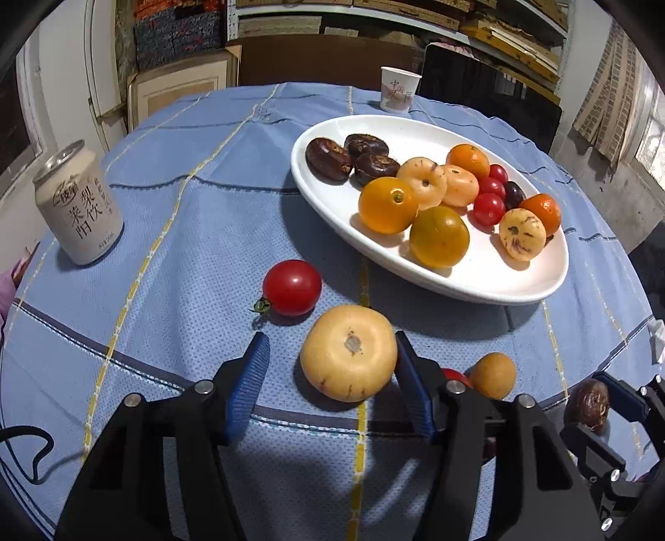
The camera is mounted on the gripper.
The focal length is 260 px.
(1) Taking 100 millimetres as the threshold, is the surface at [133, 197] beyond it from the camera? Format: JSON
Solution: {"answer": true}
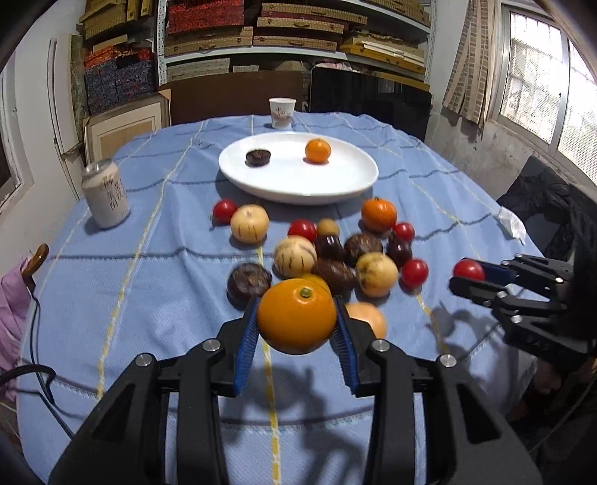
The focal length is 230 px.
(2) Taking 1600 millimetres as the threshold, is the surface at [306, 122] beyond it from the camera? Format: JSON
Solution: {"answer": false}
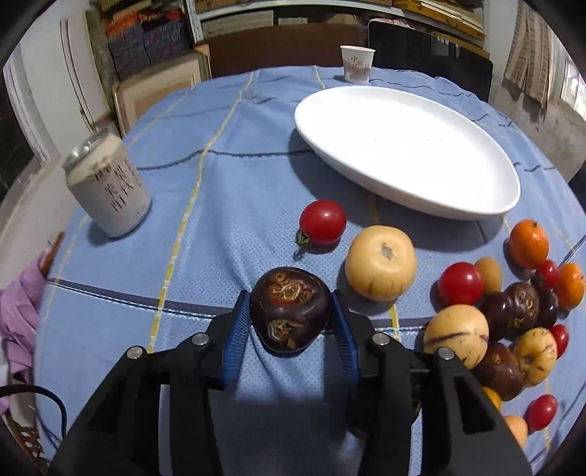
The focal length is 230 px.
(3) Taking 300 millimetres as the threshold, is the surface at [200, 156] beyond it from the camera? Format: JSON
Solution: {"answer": false}
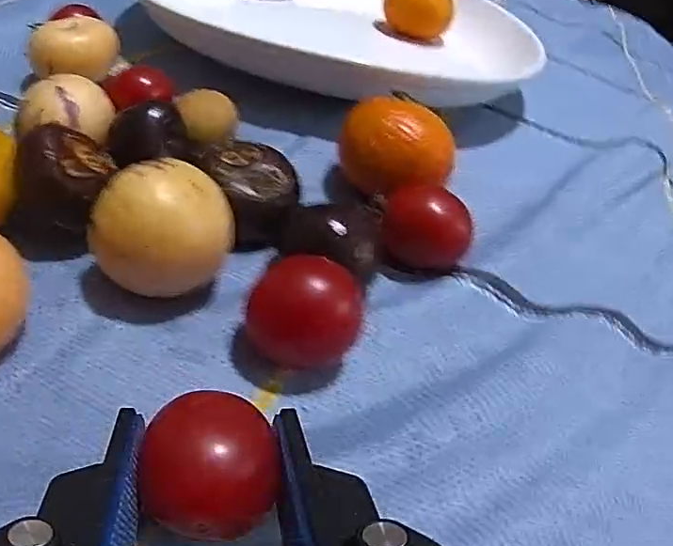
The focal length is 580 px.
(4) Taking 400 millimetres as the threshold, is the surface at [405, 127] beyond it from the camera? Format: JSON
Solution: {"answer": false}
